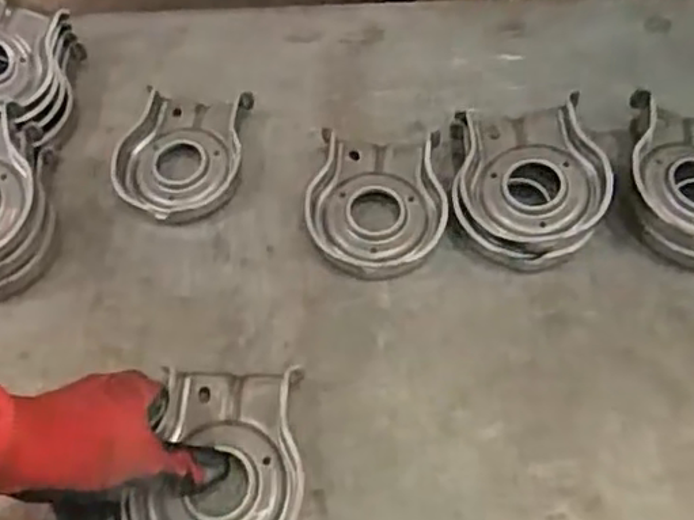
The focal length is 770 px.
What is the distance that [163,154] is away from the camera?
62.5 centimetres

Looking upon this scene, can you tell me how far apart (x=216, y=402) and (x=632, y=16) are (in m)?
0.513

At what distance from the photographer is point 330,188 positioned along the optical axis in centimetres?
60.1

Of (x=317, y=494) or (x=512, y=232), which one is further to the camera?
(x=512, y=232)

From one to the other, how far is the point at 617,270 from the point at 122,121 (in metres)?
0.417

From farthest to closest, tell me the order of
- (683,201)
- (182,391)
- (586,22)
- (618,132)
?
(586,22), (618,132), (683,201), (182,391)

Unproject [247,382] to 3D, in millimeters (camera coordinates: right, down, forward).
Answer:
(-67, 80, 521)

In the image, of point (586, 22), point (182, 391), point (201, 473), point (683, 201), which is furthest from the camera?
point (586, 22)

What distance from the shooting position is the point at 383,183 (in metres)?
0.598

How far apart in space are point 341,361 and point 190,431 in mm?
111

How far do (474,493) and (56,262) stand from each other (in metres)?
0.341

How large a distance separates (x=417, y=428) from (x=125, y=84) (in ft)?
1.335

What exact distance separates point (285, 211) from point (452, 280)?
0.136 m

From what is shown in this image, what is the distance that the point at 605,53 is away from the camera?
68.8cm

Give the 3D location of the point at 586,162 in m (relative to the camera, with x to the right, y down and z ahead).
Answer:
(0.175, -0.073, 0.568)

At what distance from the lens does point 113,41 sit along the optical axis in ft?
2.345

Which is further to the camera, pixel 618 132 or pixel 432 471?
pixel 618 132

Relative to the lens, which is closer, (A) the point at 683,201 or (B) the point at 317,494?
(B) the point at 317,494

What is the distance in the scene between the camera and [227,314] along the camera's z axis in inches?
22.00

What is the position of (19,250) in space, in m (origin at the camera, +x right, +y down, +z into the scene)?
(-0.234, -0.007, 0.540)

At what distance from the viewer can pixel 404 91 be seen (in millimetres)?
671

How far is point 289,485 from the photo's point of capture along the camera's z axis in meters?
0.480

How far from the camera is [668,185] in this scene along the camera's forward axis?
0.569 m
